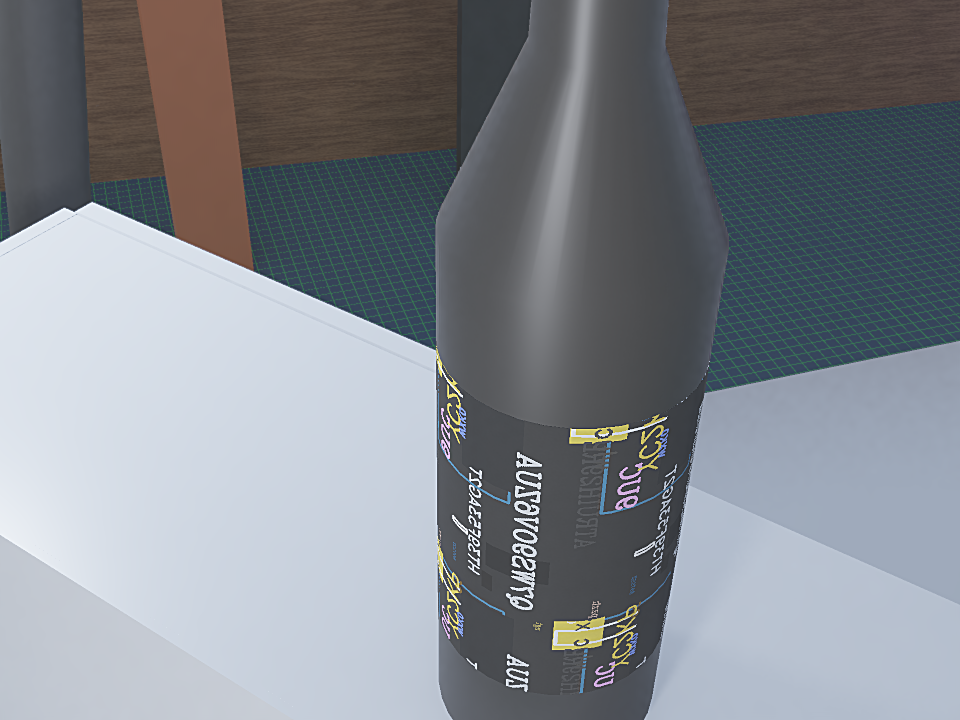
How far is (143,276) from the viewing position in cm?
62.0

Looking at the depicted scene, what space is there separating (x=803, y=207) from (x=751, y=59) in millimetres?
564

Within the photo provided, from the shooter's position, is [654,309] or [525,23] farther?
[525,23]

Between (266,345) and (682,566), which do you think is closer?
(682,566)

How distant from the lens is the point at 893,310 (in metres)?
3.015

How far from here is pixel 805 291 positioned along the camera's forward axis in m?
3.074

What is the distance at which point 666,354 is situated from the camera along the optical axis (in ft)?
0.982

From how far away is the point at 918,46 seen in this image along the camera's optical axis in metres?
3.780

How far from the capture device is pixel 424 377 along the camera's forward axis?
1.835 feet

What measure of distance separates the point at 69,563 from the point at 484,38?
2.714m

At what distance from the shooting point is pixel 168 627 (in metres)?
0.443

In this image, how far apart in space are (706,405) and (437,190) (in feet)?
7.180

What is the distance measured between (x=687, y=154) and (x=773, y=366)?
8.605 ft

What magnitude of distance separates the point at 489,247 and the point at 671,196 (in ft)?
0.146

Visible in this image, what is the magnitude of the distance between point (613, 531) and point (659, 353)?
0.060 metres

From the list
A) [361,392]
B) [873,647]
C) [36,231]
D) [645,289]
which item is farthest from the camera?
[36,231]

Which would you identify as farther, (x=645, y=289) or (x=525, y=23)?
(x=525, y=23)

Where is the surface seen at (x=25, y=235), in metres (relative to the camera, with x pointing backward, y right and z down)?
(-0.647, -0.243, -0.067)

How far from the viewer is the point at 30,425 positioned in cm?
52.9

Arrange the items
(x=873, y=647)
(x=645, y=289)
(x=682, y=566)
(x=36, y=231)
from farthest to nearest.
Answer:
(x=36, y=231), (x=682, y=566), (x=873, y=647), (x=645, y=289)

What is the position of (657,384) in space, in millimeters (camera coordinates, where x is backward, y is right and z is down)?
(-304, 45, 6)

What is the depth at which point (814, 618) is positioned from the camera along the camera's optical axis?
0.452 metres

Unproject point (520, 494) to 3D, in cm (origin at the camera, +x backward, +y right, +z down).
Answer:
(-32.5, 1.1, 3.6)
